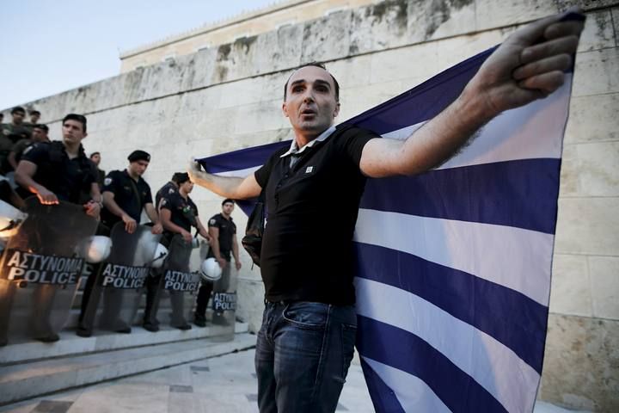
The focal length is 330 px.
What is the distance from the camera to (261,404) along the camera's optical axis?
1214mm

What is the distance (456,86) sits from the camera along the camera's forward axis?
1.19 meters

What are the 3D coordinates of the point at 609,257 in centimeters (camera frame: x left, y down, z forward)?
(-304, 52, 335)

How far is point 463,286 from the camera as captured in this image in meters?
1.22

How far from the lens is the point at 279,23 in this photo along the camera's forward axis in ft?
63.2

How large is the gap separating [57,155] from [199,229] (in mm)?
2046

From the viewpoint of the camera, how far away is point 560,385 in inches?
130

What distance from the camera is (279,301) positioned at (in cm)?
113

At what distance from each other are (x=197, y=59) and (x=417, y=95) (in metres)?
6.55

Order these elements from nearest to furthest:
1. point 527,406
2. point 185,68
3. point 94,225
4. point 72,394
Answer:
point 527,406 → point 72,394 → point 94,225 → point 185,68

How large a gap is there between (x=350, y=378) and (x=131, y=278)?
269 cm

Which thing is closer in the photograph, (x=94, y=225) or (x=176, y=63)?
(x=94, y=225)

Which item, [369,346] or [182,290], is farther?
[182,290]

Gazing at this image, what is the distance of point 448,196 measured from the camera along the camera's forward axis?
4.13 feet

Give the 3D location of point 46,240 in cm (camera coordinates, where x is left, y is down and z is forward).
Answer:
(222, 29, 279)

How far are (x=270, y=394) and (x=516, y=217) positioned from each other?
104 cm

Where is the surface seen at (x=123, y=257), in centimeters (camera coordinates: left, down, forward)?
(201, 55, 355)

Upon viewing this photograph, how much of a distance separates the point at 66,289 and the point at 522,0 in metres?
6.10

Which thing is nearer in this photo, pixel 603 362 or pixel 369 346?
pixel 369 346

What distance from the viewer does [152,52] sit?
2303 cm

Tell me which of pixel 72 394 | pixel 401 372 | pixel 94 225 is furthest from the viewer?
pixel 94 225

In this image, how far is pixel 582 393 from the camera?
10.5ft

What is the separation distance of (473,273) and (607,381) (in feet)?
10.8
